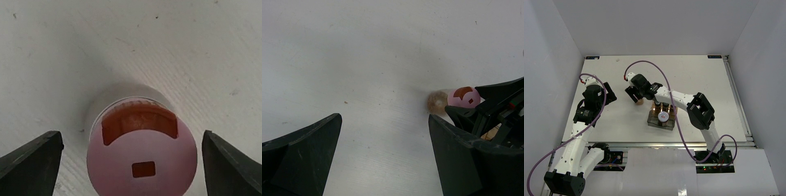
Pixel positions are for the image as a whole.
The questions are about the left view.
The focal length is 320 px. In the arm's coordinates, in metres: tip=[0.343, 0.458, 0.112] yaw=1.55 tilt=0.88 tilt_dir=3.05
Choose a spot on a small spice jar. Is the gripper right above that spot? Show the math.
Small spice jar: pixel (141, 164)
Spot straight below the gripper: (131, 139)
Gap right in the image ≈ 0.003 m
Gap up in the image ≈ -0.007 m
Image right, in the arm's axes = (cos(yaw), sin(yaw)) = (cos(1.55), sin(1.55)) = (0.021, 1.000)
Image up, in the arm's axes = (-sin(yaw), cos(yaw)) = (-1.000, 0.021)
Move = gap right × image right + gap up × image up = 0.003 × (0.021, 1.000) + (-0.007) × (-1.000, 0.021) = (0.007, 0.003) m
Goal = tip + move = (0.343, 0.458) + (0.007, 0.003) = (0.350, 0.461) m
Length of the move = √(0.007² + 0.003²) = 0.008 m
Lined up (within 0.02 m)? 0.008 < 0.02, so yes
